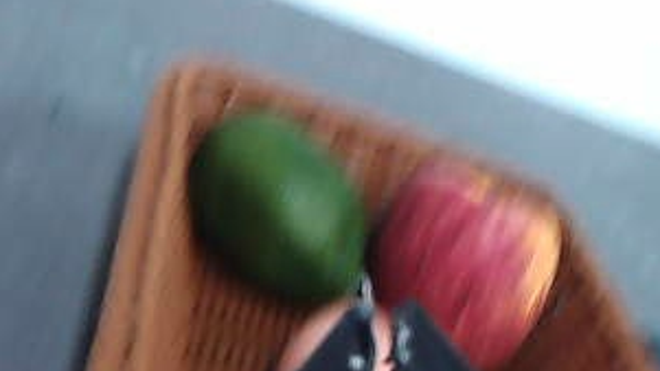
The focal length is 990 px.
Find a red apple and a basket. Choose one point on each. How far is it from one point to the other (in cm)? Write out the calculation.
Red apple: at (463, 244), depth ≈ 36.2 cm
Basket: at (191, 339), depth ≈ 34.2 cm
Gap across the image ≈ 9.9 cm
Depth gap = 36.2 - 34.2 = 2.0 cm
Total distance = sqrt(gap across the image^2 + depth gap^2) = sqrt(9.9^2 + 2.0^2) = 10.1 cm
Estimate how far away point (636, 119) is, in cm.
83.8
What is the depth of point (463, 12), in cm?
77.4
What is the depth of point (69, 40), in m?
0.523
